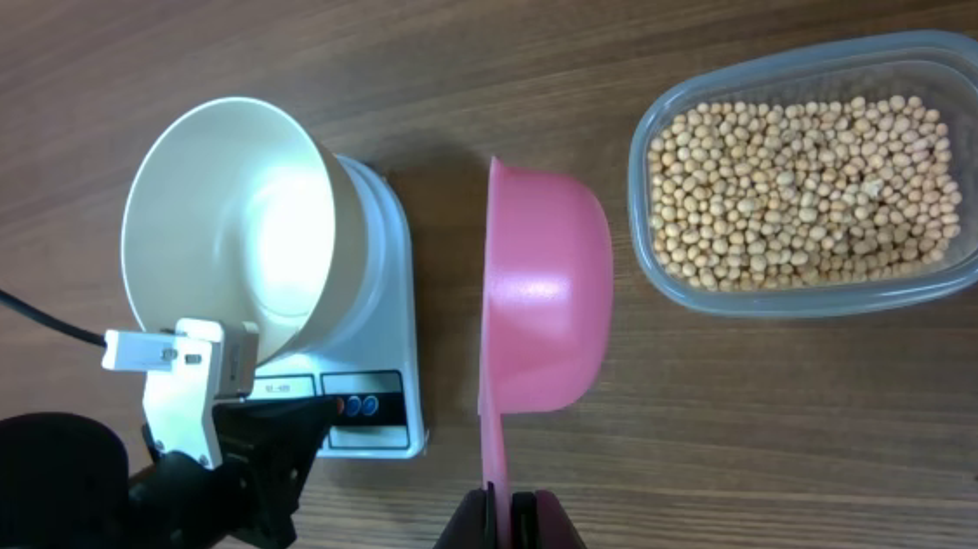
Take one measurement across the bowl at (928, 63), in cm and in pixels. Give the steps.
True span ≈ 12.3 cm
Edge pixels: (810, 47), (848, 314)
Span in the image = √((848 − 810)² + (314 − 47)²) = 270 px
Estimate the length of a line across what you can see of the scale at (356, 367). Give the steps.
True span ≈ 17.8 cm
Edge pixels: (322, 456), (408, 227)
Span in the image = √((408 − 322)² + (456 − 227)²) = 245 px
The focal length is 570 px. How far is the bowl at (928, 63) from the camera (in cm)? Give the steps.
Depth = focal length × true span ÷ span in the image = 570 × 12.3 ÷ 270 = 26.0 cm
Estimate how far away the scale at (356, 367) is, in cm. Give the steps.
Depth = focal length × true span ÷ span in the image = 570 × 17.8 ÷ 245 = 41.4 cm
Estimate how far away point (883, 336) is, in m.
0.303
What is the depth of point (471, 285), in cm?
38.9
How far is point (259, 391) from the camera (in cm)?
42.3
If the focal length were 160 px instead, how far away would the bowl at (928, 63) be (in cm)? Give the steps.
Depth = focal length × true span ÷ span in the image = 160 × 12.3 ÷ 270 = 7.3 cm
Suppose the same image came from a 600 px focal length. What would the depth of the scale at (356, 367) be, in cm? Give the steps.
Depth = focal length × true span ÷ span in the image = 600 × 17.8 ÷ 245 = 43.6 cm
